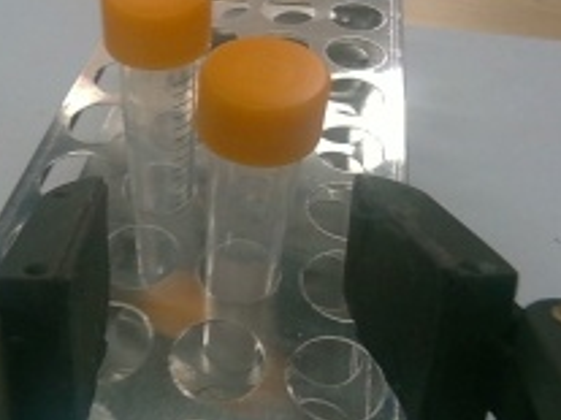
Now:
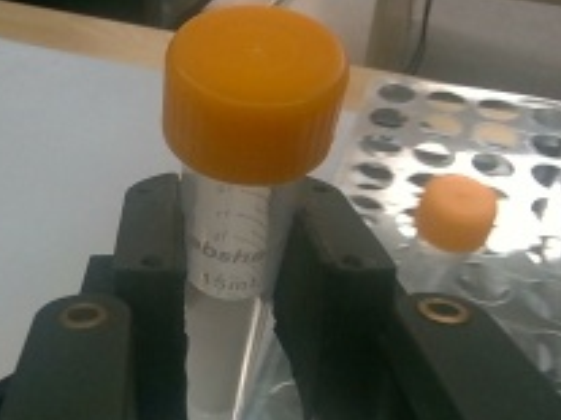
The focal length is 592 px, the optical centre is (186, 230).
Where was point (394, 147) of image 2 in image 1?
hidden
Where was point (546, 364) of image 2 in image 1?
[329, 221]
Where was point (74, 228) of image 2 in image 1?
out of view
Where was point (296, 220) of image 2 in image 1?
on the gripper
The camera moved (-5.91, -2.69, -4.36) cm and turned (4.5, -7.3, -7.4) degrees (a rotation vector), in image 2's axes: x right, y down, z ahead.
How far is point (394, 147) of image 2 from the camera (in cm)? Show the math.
Match in image 1: hidden, so can't triangulate
Estimated depth ~ 26.4 cm
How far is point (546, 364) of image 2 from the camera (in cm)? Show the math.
Match in image 1: (329, 221)
Lens distortion: small
With the camera's turn undone = (329, 221) rotated by (-4.5, 7.3, 7.4) degrees = (409, 292)
Disparity in x = 409 - 546 = -137 px
Pixels from centre = 409 - 186 = 223 px
Depth = (focal length * move right - pixels from centre * move ahead) / disparity = (592 * (-5.91) - 223 * (-4.36)) / (-137) = (-3498.72 - (-972.28)) / (-137) = -2526.44 / (-137) = 18.4 cm
